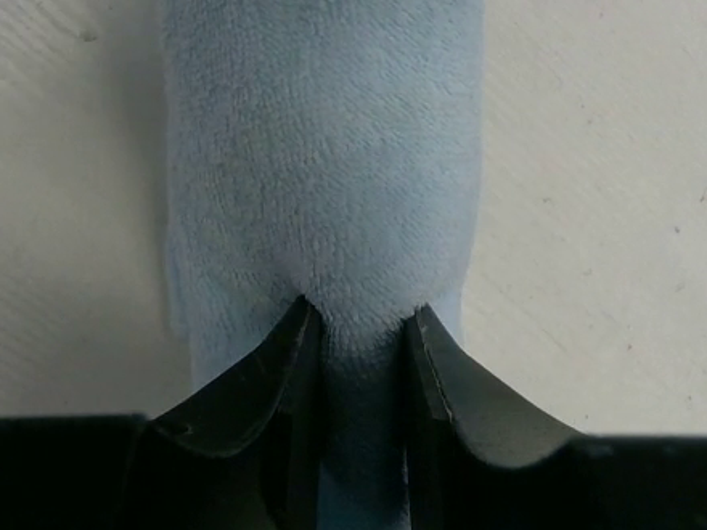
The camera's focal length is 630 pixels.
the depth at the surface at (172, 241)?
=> Approx. 16.5 centimeters.
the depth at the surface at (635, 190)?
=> Approx. 22.6 centimeters.
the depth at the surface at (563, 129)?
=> Approx. 21.7 centimeters.
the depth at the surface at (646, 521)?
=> Approx. 3.2 centimeters.
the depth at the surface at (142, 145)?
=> Approx. 17.5 centimeters.
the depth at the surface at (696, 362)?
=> Approx. 23.4 centimeters.
